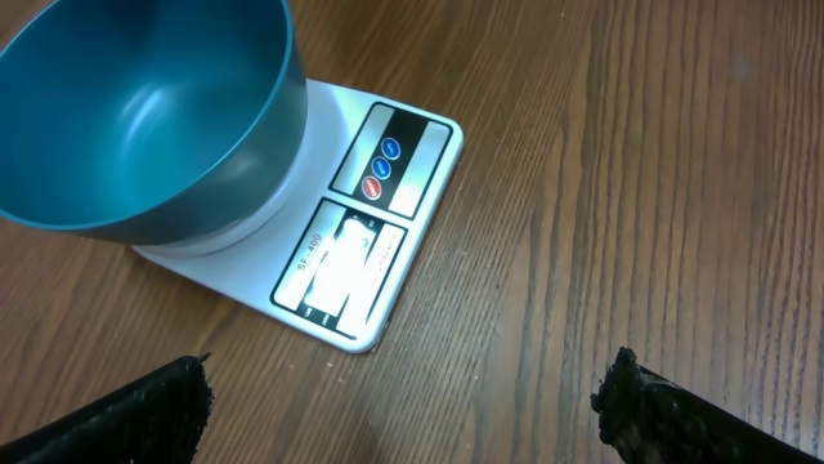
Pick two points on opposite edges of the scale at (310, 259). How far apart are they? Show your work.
Real size ≈ 15.0 cm
Opposite edges: (251, 306), (349, 89)
Size in the image = sqrt((349 - 251)^2 + (306 - 89)^2) = 238 px
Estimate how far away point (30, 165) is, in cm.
21.7
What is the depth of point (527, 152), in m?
0.265
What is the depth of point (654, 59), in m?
0.277
